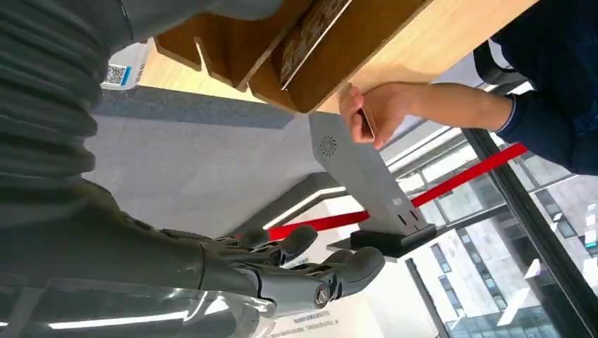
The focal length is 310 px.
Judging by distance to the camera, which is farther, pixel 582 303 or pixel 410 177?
pixel 410 177

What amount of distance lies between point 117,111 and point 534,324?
3952 mm

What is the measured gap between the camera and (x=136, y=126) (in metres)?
1.538

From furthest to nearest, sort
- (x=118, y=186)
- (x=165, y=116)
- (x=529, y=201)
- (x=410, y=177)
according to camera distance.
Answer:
(x=410, y=177) > (x=529, y=201) > (x=118, y=186) > (x=165, y=116)

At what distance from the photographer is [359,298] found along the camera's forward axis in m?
3.020

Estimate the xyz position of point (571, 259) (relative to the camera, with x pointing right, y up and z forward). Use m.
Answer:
(2.183, -0.712, 2.426)

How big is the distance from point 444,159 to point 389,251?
3.264 metres

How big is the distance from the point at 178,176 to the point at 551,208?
3.485 m

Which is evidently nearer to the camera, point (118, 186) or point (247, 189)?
point (118, 186)

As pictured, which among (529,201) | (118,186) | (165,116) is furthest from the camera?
(529,201)

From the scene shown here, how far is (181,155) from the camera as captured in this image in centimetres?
196.4

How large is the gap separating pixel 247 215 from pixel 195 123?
227.4 cm

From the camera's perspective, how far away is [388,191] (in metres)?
1.210

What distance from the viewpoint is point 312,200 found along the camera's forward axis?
130.14 inches

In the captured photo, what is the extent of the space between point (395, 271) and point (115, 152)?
9.883 ft

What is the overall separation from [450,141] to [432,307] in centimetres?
193.4

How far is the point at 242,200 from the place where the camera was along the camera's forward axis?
323.8cm

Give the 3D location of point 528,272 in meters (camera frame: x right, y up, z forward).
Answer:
(2.277, -1.008, 3.002)

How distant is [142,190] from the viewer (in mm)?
2193

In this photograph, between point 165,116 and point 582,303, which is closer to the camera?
point 165,116

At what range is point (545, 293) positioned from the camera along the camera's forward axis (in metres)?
2.913

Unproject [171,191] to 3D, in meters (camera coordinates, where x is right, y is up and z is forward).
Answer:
(-1.009, -0.164, 2.392)

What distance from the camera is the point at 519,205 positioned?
2.691 m
